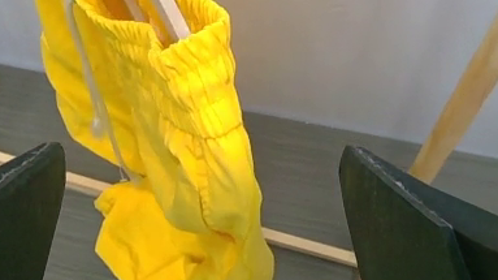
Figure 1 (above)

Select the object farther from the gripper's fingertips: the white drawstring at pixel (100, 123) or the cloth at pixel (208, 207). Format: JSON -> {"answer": "white drawstring"}
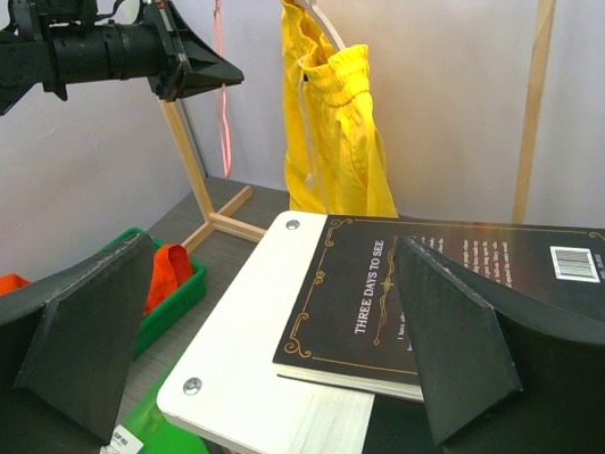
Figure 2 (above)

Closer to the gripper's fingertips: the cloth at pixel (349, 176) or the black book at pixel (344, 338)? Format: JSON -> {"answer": "black book"}
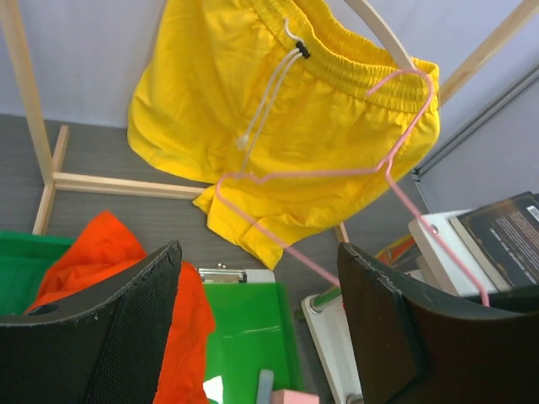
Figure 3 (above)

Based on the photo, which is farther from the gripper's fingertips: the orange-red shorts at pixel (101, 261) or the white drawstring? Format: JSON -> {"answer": "orange-red shorts"}
